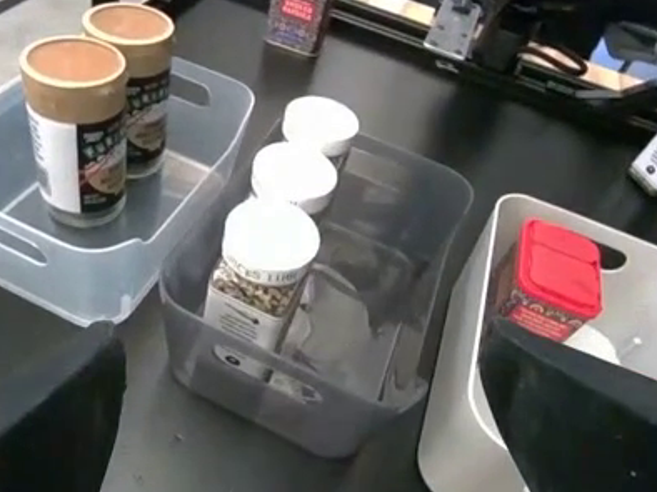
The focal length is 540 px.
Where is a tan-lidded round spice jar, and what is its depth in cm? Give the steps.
Pixel: (72, 65)
Opposite edges: (73, 37), (73, 224)
Size in the image = 224 − 37 = 187 px
Real size ≈ 11.9 cm
Distance = focal length × real size ÷ size in the image = 540 × 11.9 ÷ 187 = 34.4 cm
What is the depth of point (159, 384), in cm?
31.6
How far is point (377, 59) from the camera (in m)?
0.643
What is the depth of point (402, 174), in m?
0.373
